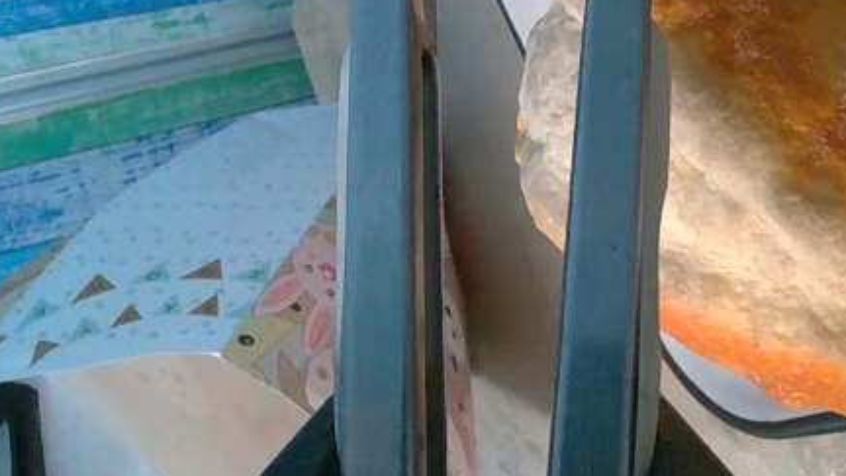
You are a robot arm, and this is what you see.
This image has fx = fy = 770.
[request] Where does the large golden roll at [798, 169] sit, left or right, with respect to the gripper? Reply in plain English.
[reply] To bring the tool in line with the large golden roll at [798, 169], nudge it right.
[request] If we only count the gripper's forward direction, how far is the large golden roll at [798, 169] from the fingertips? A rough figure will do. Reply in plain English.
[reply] To be level with the large golden roll at [798, 169], the gripper must still advance 2 inches.
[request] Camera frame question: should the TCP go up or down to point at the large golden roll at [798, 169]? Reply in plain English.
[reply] To line up on the large golden roll at [798, 169], the camera view shows the gripper should go up.
